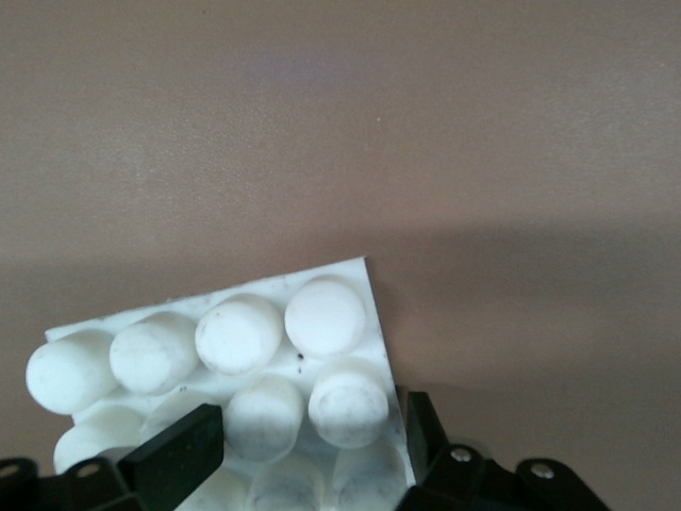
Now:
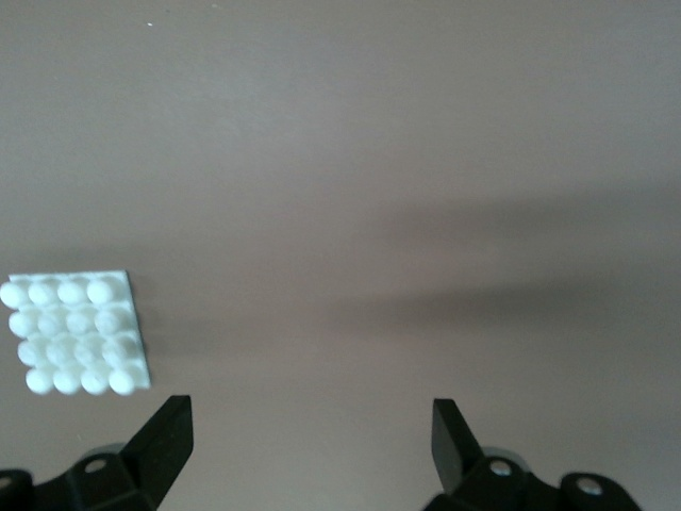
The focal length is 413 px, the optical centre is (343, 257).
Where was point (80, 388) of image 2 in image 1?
out of view
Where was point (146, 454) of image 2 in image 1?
on the gripper
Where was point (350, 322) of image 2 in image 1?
out of view
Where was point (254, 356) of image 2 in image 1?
out of view
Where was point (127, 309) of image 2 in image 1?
out of view
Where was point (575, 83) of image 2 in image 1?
[234, 204]
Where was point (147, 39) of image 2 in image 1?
out of view
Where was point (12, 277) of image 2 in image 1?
out of view
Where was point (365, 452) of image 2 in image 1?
out of view
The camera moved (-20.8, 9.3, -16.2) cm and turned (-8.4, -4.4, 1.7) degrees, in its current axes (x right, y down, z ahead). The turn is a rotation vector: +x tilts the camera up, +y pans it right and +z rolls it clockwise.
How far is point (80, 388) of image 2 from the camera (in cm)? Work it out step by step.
Same point in image 1: out of view, so can't triangulate
Depth by eye ≈ 44.5 cm
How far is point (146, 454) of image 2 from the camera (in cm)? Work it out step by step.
Same point in image 1: it moves with the camera, so can't triangulate
Depth by eye ≈ 11.5 cm
